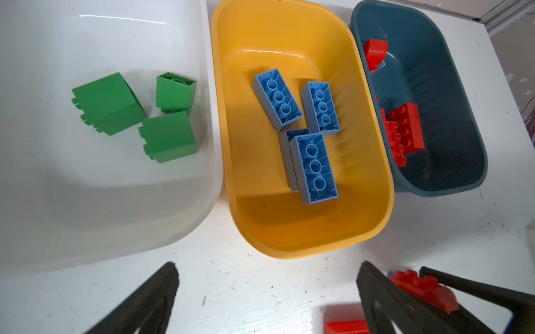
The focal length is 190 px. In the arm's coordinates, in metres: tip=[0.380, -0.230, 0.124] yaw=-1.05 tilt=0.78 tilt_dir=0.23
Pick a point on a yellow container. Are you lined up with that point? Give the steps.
Yellow container: pixel (289, 251)
Where the gripper would land, going straight down: (235, 244)
Gap right in the picture ≈ 0.033 m
Gap up in the picture ≈ 0.002 m
Picture right, in the arm's axes = (cos(yaw), sin(yaw)) = (cos(-1.05), sin(-1.05)) = (0.498, -0.867)
Picture up, in the arm's axes = (-sin(yaw), cos(yaw)) = (0.867, 0.498)
Move = gap right * picture right + gap up * picture up = 0.033 * (0.498, -0.867) + 0.002 * (0.867, 0.498) = (0.018, -0.028) m
Goal = tip + move = (0.380, -0.230) + (0.018, -0.028) = (0.398, -0.258) m
Distance to move = sqrt(0.018^2 + (-0.028)^2) = 0.033 m
Lined up (within 0.02 m)? 0.033 >= 0.02, so no
